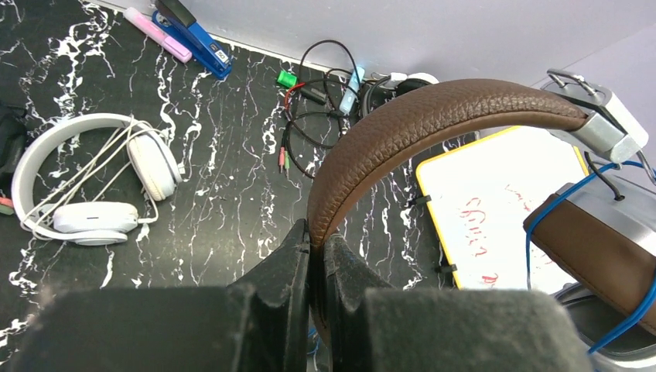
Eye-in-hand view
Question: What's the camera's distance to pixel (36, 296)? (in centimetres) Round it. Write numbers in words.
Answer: forty-one centimetres

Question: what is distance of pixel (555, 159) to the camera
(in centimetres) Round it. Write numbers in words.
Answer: sixty centimetres

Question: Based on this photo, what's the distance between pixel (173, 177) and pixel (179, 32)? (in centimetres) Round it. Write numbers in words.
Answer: twenty-seven centimetres

